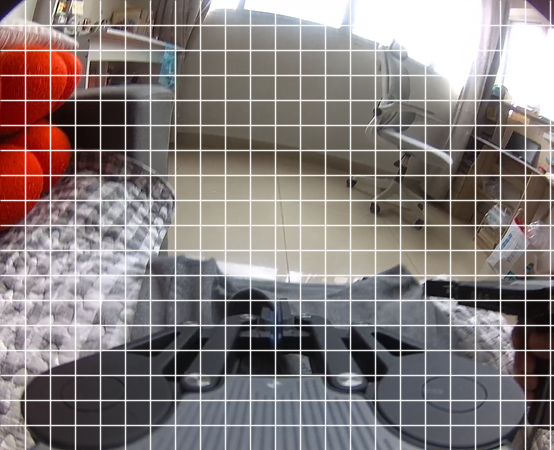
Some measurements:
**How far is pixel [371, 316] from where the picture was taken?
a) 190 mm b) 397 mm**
a

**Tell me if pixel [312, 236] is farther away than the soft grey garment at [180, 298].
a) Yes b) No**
a

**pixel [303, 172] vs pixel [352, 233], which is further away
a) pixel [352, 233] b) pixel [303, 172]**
b

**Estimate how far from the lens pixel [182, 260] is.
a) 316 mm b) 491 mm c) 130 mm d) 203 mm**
d

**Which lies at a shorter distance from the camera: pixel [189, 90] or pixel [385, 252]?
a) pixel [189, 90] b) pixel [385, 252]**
b

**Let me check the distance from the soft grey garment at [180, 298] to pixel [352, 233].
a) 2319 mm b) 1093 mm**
b

